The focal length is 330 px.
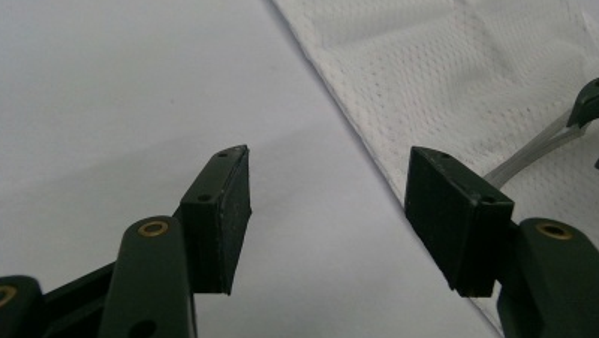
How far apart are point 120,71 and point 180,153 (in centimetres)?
5.0

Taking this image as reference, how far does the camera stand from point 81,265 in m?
0.119

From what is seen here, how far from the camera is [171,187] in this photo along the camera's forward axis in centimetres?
13.8

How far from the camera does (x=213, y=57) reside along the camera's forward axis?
16.7 centimetres

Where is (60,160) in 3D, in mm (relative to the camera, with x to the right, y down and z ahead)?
(-97, -3, 130)

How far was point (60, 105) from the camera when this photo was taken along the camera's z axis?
13.7 centimetres

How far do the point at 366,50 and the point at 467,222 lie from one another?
0.148 meters

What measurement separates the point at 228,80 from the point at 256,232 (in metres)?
0.079

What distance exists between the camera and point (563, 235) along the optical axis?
0.069 m

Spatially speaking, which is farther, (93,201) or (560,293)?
(93,201)

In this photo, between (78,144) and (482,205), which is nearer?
(482,205)

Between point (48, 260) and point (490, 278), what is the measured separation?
0.471 feet

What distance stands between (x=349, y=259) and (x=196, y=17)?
0.148m

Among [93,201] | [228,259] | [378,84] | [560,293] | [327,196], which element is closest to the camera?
[560,293]

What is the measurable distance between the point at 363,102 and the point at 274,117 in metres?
0.053

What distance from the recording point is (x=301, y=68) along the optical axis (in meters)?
0.181

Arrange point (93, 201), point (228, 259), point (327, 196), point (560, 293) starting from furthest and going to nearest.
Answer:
1. point (327, 196)
2. point (93, 201)
3. point (228, 259)
4. point (560, 293)

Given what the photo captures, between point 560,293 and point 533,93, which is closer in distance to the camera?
point 560,293

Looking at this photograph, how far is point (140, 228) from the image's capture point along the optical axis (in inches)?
2.79

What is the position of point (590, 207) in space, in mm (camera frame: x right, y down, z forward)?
(186, 24, 209)

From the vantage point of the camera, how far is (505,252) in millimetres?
74

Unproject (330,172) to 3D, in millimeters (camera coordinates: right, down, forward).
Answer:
(15, 2, 163)

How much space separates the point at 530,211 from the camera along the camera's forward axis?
0.638 ft
